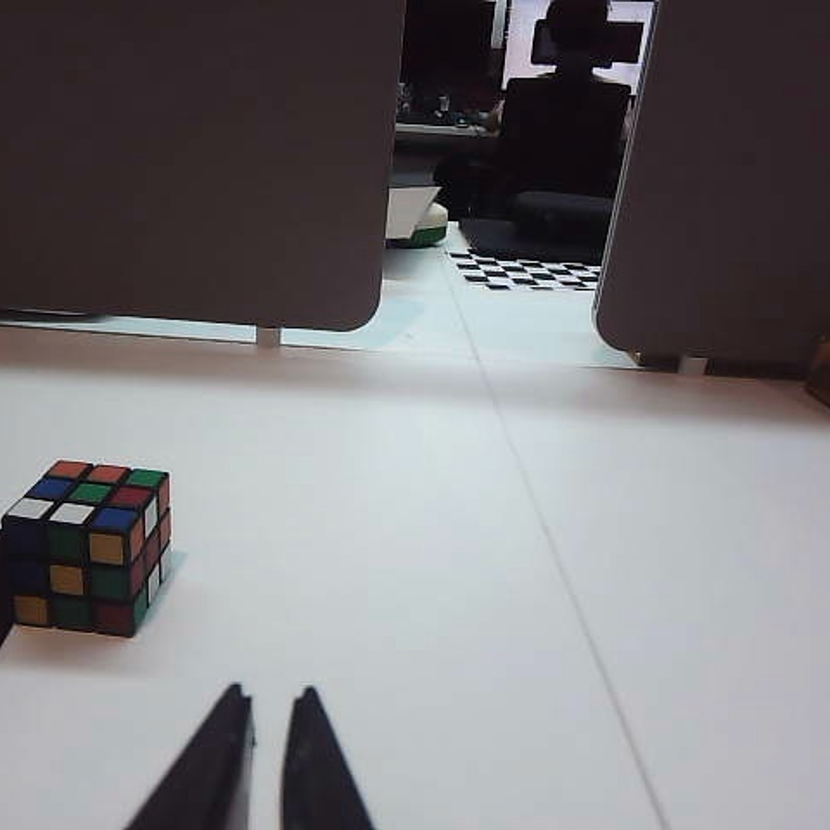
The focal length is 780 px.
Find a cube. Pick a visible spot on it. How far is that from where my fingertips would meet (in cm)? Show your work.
Where the fingertips would meet: at (277, 718), depth ≈ 9.6 cm
Cube: at (89, 531), depth ≈ 34.3 cm
Forward = object depth − fingertip depth = 34.3 − 9.6 = 24.7 cm
Right of the fingertips ≈ -10.5 cm
Down from the fingertips ≈ 1.5 cm
Distance = √(forward² + right² + down²) = √(24.7² + (-10.5)² + 1.5²) = 26.9 cm
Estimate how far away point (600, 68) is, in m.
2.902
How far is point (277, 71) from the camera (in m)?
0.624
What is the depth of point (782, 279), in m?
0.702
